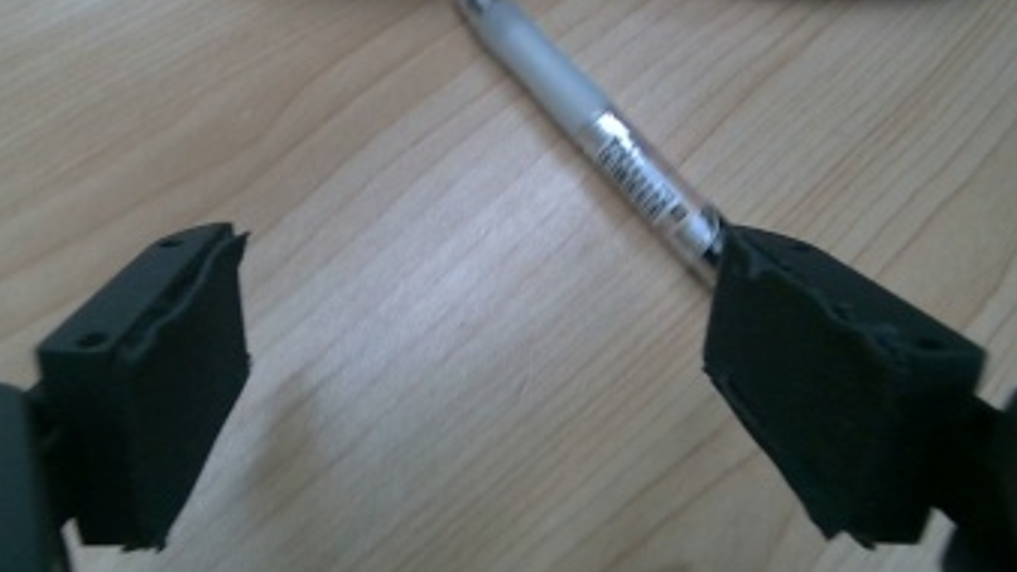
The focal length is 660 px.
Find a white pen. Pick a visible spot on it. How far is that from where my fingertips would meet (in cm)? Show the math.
Where the fingertips would meet: pixel (494, 285), depth ≈ 11.2 cm
White pen: pixel (678, 212), depth ≈ 13.5 cm
Ahead = object depth − fingertip depth = 13.5 − 11.2 = 2.3 cm
Right of the fingertips ≈ 4.0 cm
Down from the fingertips ≈ -1.5 cm
Straight-line distance = √(ahead² + right² + down²) = √(2.3² + 4.0² + (-1.5)²) = 4.9 cm
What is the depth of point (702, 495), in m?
0.121
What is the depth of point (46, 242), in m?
0.136
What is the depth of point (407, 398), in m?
0.126
